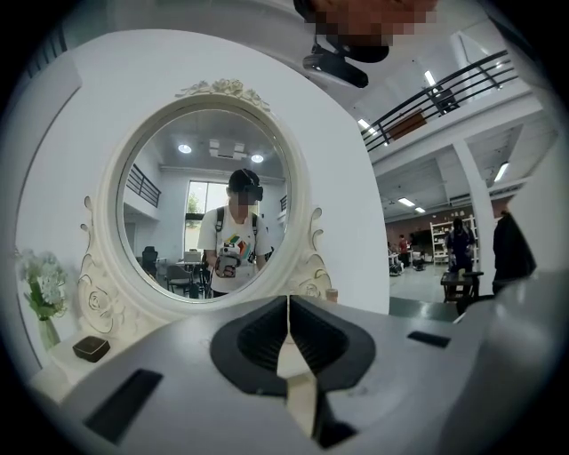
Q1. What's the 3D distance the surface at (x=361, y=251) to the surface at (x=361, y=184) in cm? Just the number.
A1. 33.8

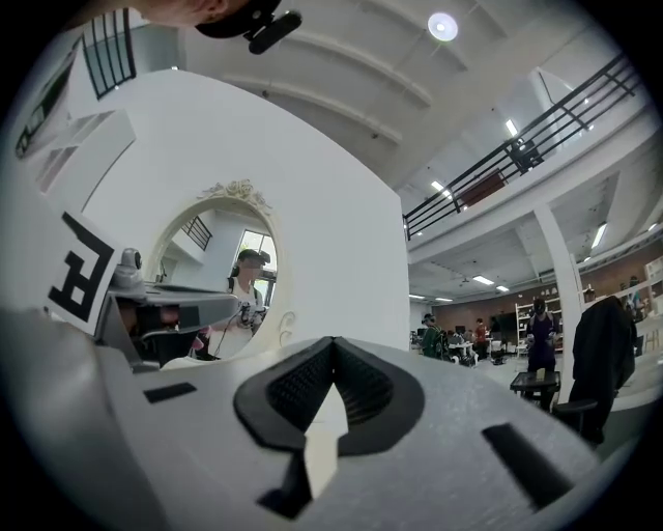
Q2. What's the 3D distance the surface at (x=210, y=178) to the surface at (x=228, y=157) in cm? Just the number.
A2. 15.1

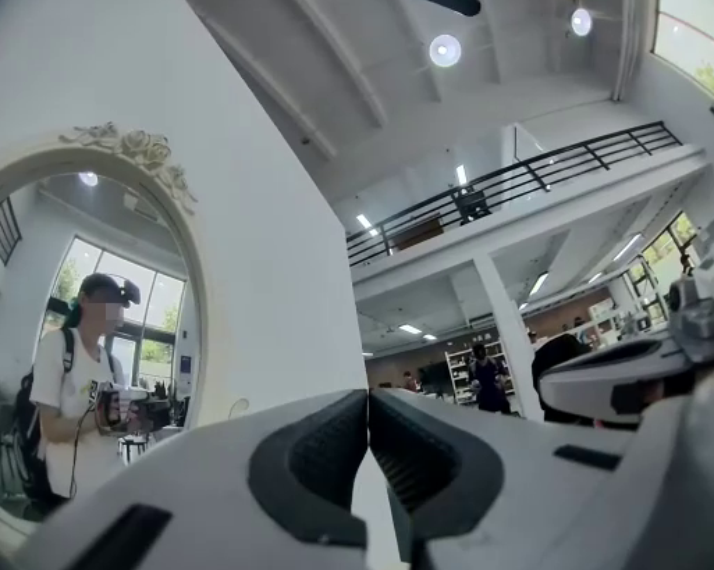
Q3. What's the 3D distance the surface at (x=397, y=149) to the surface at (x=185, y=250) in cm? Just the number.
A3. 475.6

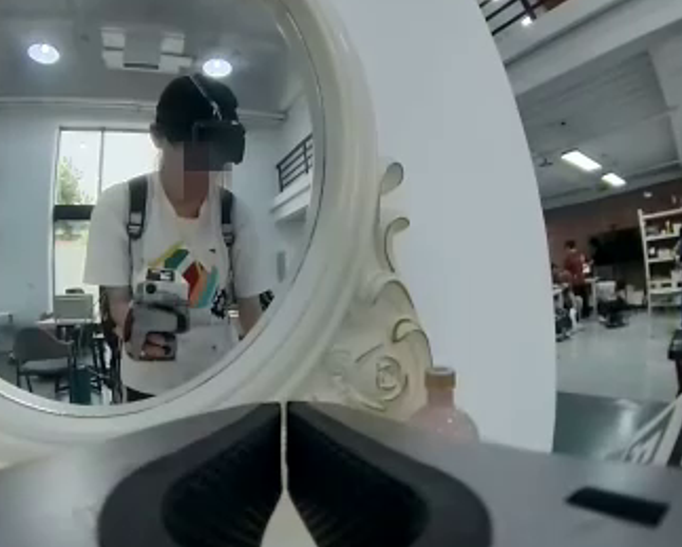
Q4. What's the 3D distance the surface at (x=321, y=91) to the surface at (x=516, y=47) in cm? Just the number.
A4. 296.6

